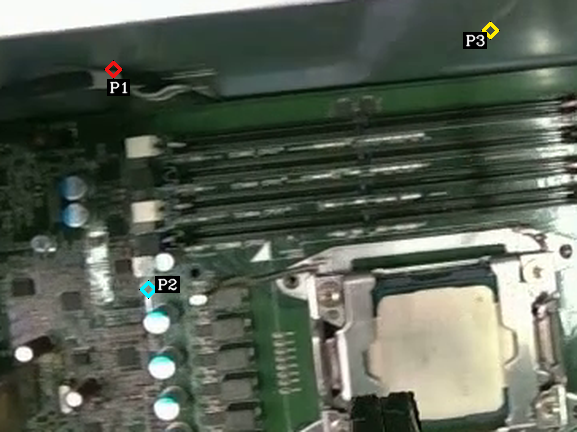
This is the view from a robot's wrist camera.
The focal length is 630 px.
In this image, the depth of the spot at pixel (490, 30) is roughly 15.1 cm.
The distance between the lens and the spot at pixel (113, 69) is 17.2 cm.
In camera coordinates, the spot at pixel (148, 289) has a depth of 22.2 cm.
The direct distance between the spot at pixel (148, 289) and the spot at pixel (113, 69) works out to 8.2 cm.
